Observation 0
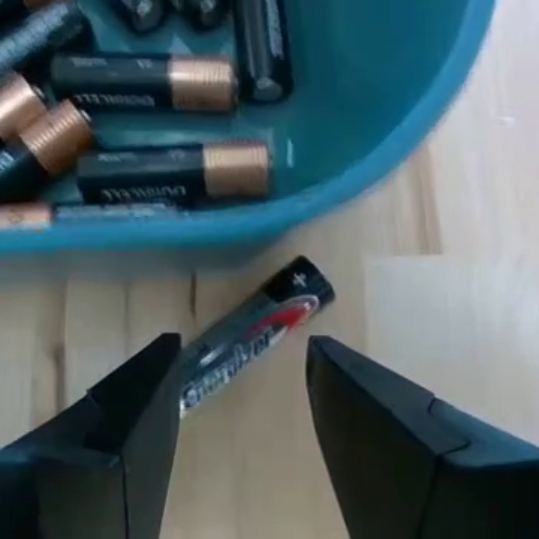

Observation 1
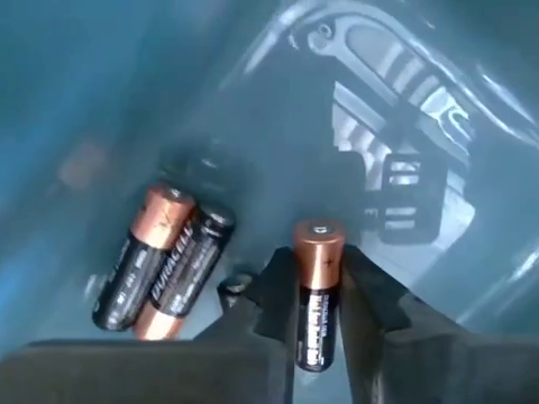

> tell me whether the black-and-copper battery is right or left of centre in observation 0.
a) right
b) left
b
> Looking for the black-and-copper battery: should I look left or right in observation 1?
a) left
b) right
a
